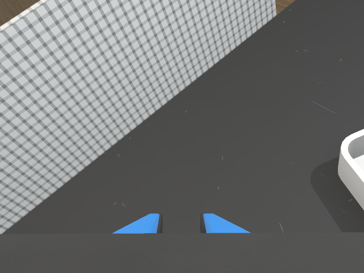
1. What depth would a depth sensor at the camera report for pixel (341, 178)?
40 cm
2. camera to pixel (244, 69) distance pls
56 cm
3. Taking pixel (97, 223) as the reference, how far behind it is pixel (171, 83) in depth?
30 cm
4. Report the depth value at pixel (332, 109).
47 cm
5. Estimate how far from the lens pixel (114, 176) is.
51 cm
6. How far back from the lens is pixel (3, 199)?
67 cm
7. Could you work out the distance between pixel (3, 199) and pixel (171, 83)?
43 cm
